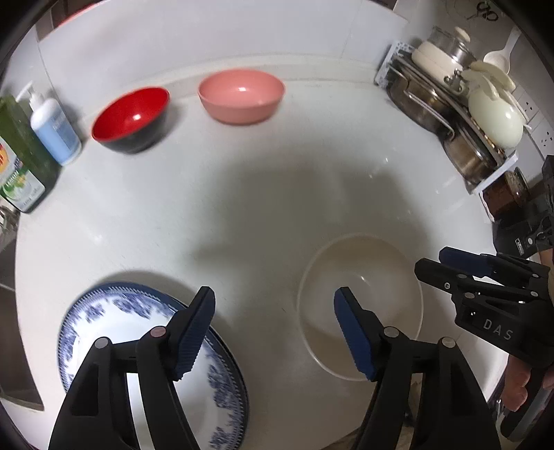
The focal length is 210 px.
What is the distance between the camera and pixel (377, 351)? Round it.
7 centimetres
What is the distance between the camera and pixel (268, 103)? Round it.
23 centimetres
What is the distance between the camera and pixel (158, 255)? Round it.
20 centimetres
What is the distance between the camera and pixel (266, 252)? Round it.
22 centimetres
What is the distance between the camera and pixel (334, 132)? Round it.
30 centimetres
